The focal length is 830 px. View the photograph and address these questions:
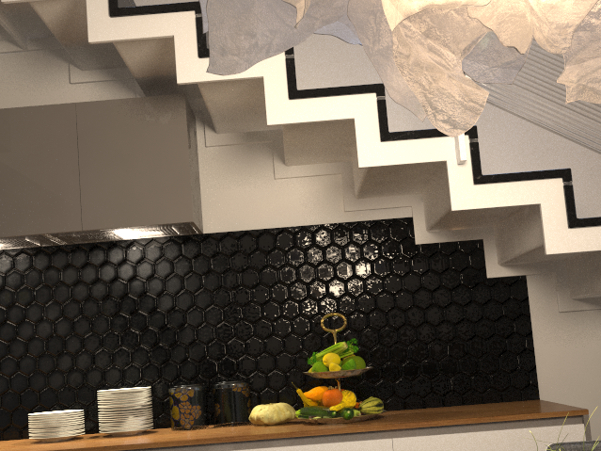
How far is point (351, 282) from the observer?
3.61 meters

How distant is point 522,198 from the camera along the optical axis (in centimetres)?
278

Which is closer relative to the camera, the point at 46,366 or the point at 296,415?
the point at 296,415

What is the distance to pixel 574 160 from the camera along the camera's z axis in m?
3.71

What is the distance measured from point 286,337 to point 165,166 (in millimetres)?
899

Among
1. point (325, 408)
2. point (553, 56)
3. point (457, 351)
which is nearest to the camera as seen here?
point (553, 56)

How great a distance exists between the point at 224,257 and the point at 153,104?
72 cm

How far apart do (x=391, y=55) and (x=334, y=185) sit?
2.29m

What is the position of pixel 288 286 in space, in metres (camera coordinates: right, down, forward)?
(-0.05, 0.27, 3.61)

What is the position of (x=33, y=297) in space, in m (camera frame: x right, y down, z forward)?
(-1.17, 0.31, 3.60)

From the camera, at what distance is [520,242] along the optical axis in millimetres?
3236

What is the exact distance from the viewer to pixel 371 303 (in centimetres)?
360

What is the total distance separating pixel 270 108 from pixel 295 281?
1016 mm

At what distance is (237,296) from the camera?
11.8 ft

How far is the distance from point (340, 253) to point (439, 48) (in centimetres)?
233

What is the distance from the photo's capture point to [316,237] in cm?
364

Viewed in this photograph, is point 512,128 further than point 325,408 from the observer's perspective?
Yes

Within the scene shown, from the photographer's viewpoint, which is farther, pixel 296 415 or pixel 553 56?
pixel 296 415

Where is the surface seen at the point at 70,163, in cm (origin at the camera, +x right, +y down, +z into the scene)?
(-93, -25, 334)

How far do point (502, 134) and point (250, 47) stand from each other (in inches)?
100.0

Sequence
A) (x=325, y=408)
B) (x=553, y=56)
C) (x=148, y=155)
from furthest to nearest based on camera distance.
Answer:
1. (x=148, y=155)
2. (x=325, y=408)
3. (x=553, y=56)

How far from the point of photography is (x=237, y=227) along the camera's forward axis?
3669mm

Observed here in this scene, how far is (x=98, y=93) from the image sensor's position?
3.76 metres
